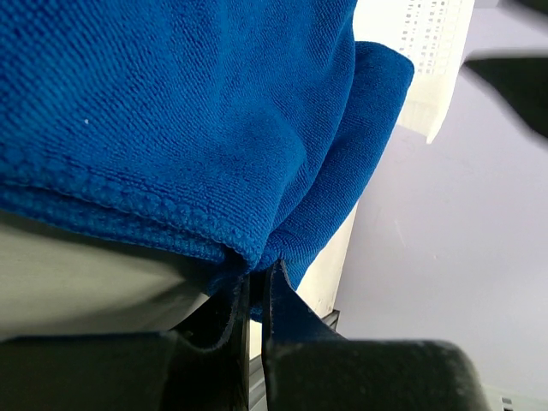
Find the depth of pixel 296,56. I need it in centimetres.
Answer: 14.2 centimetres
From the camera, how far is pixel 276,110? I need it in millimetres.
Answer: 134 millimetres
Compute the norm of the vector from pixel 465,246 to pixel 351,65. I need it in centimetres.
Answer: 61.6 centimetres
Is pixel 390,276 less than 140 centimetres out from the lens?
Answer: yes
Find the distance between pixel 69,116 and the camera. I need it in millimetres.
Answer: 65 millimetres
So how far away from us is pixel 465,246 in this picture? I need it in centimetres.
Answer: 66.4 centimetres
